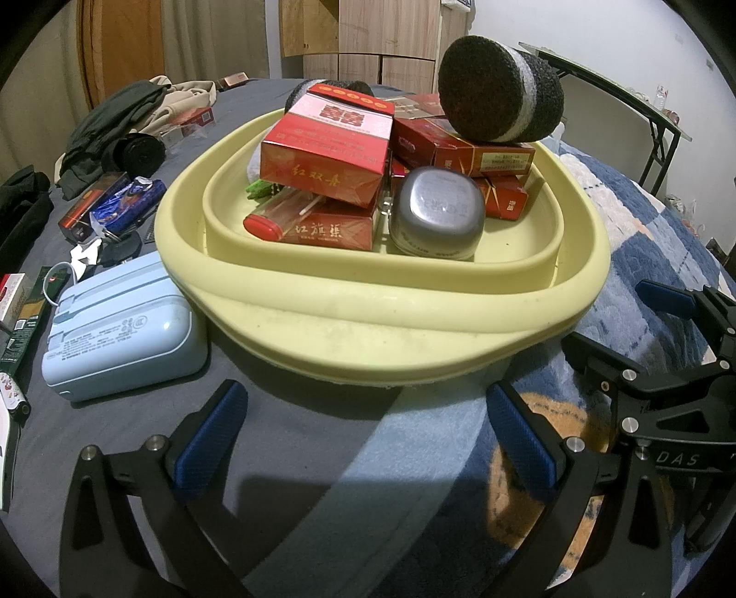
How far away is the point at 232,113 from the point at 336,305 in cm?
40.4

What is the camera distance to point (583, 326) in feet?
0.410

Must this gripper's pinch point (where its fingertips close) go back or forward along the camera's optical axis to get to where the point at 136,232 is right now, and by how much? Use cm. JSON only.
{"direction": "forward", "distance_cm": 3.0}

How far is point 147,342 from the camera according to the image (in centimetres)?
9.3

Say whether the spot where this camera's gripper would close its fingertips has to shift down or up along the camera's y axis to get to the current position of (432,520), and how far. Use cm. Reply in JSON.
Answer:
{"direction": "down", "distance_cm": 4.4}

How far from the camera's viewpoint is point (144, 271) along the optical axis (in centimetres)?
11.0

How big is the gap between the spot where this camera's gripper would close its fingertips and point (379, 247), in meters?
0.069

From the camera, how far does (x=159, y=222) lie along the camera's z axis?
114 millimetres

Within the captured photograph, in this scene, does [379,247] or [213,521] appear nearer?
[213,521]

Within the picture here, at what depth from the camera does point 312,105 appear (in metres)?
0.127

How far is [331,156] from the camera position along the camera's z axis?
0.368 feet

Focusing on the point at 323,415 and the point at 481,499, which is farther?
the point at 323,415

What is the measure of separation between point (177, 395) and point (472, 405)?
0.442 ft

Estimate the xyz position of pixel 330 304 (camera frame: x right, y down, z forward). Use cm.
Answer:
(-1.1, 0.0, 8.7)

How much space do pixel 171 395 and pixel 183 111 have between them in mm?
418

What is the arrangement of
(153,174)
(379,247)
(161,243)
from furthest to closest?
1. (153,174)
2. (379,247)
3. (161,243)

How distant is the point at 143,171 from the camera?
0.212m

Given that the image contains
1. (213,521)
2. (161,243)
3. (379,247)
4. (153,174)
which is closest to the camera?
(213,521)

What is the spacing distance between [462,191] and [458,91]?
0.222 feet

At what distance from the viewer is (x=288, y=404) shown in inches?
4.44

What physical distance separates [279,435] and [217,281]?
0.214 feet

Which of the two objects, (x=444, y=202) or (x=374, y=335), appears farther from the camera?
(x=444, y=202)

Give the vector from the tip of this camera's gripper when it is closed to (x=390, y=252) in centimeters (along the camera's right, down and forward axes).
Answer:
(1.3, -6.3, 1.7)

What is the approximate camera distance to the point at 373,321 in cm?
8.6

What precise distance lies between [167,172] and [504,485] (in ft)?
1.214

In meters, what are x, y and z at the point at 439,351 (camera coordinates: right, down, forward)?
(0.022, 0.013, 0.082)

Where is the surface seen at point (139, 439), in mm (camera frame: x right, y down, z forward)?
(-110, 65, 94)
